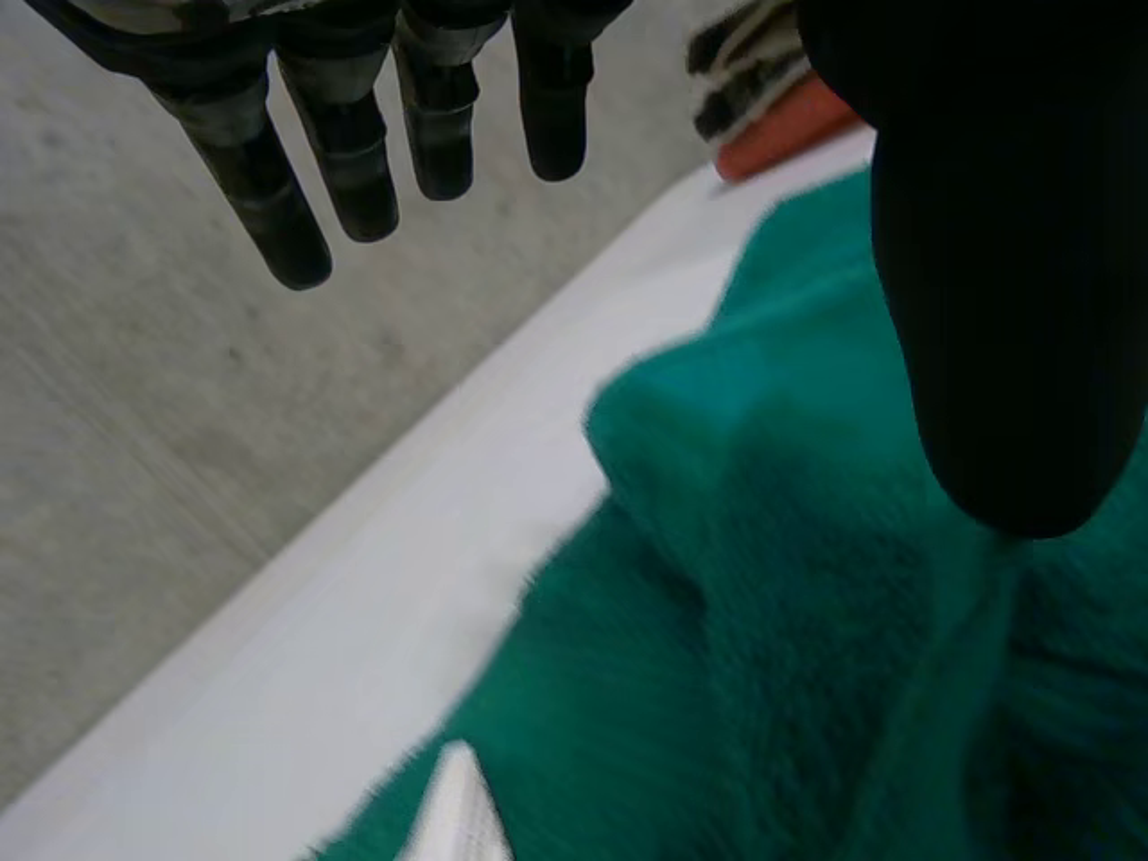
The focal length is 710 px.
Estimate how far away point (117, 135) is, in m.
0.560
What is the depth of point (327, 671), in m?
0.318
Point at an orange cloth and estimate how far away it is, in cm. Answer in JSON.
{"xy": [808, 115], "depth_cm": 50.8}
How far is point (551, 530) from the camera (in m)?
0.291
